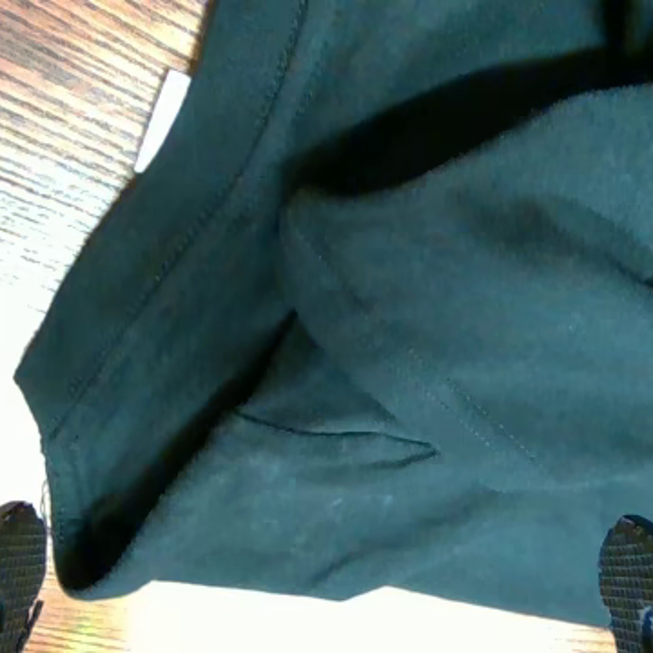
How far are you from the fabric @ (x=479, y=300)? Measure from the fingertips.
Approx. 7.9 cm
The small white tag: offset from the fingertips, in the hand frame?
3.5 cm to the left, 6.2 cm up, 7.6 cm forward
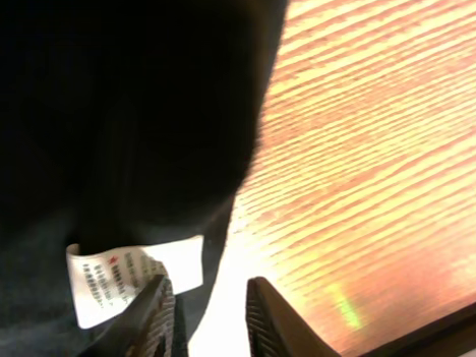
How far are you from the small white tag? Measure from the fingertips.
Approx. 4.1 cm
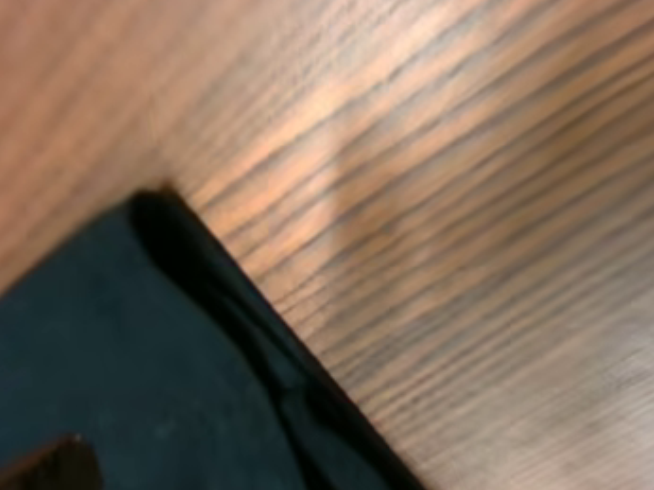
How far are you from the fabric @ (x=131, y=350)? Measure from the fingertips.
Approx. 14.8 cm
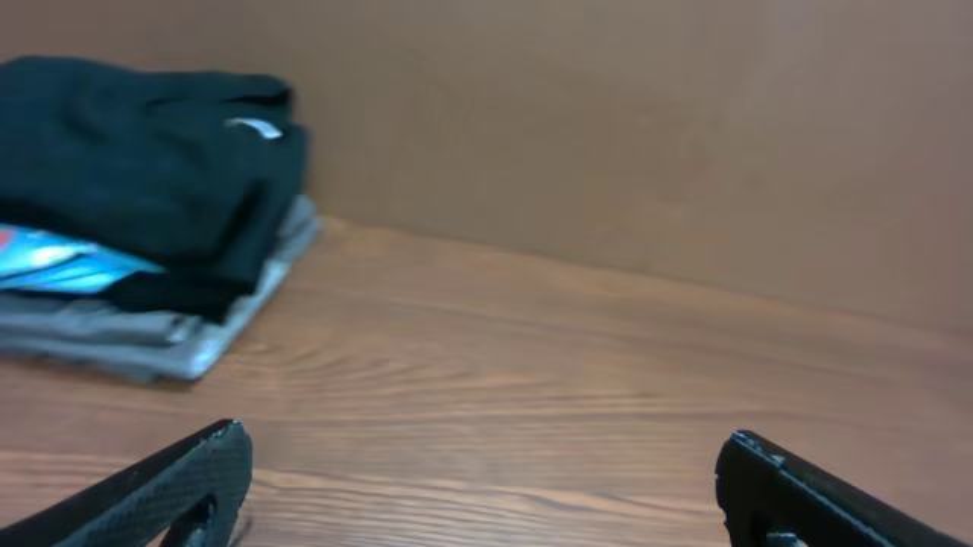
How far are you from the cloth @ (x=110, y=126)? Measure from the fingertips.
Approx. 40.5 cm
